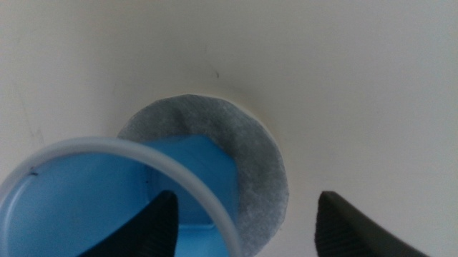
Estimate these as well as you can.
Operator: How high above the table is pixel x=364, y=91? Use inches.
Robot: 0.0
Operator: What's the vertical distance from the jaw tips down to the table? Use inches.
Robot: 1.4
